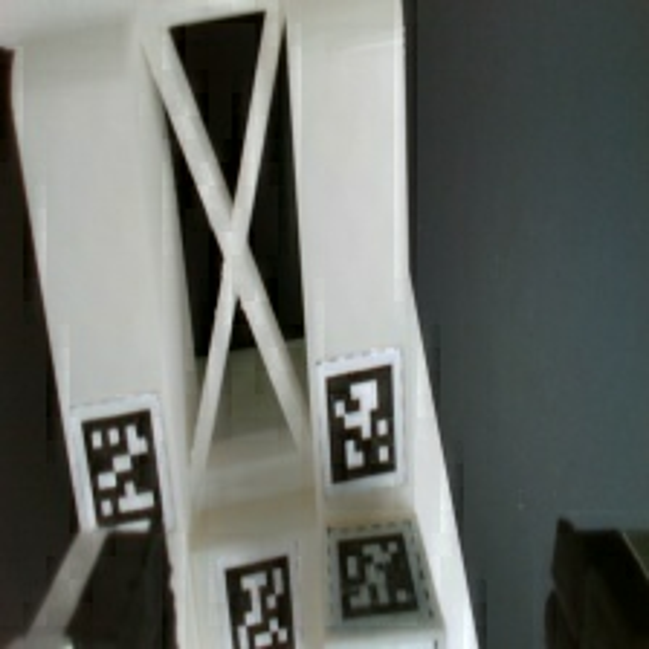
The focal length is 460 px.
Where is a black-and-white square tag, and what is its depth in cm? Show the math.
Position in the image: (360, 398)
Endpoints: (323, 420), (402, 416)
Size in the image = sqrt((402 - 323)^2 + (420 - 416)^2) = 79 px
True size ≈ 2.3 cm
Distance from the camera = focal length * true size / size in the image = 460 * 2.3 / 79 = 13.4 cm
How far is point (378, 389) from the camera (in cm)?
13.5
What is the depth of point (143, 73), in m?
0.13
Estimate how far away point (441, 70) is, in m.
0.21
